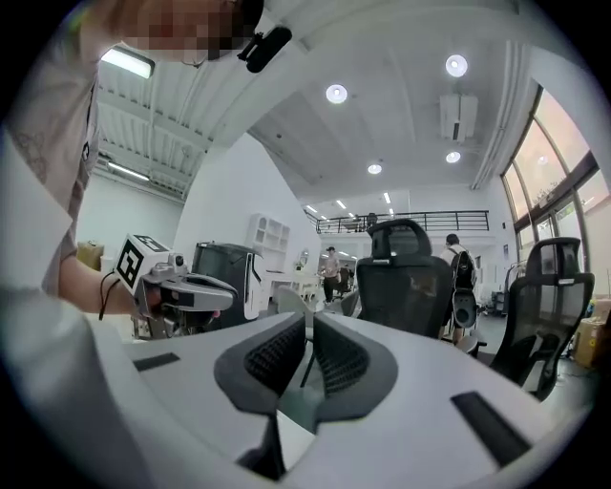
Question: Compare the depth of point (333, 283) and point (254, 260); which is closer to the camera? Use a full sentence.
Answer: Between point (333, 283) and point (254, 260), the lens is nearest to point (254, 260).

Question: I'd like to know the distance between point (301, 223) and point (310, 172). Use a full sentence.
Answer: distance from point (301, 223) to point (310, 172) is roughly 10.0 feet

Question: Along the viewing direction, how far away is point (310, 172)? Use a full sentence.
Answer: From the look of it, point (310, 172) is 18.8 feet from the camera.

Question: Checking: how far is point (304, 199) from my camera right now? Use a full sentence.
Answer: Along the camera's viewing axis, point (304, 199) is 21.3 feet out.

